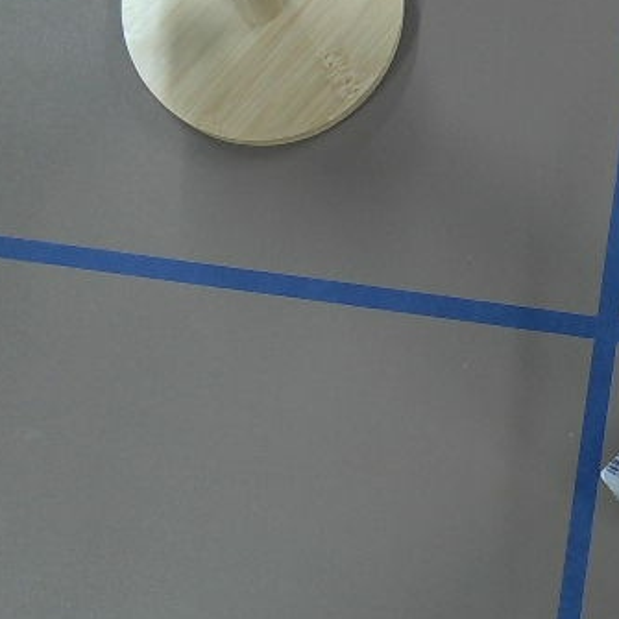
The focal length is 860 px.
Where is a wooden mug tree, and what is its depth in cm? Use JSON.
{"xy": [263, 36], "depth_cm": 37.9}
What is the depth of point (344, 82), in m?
0.38
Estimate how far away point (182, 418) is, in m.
0.39
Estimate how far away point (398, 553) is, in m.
0.38
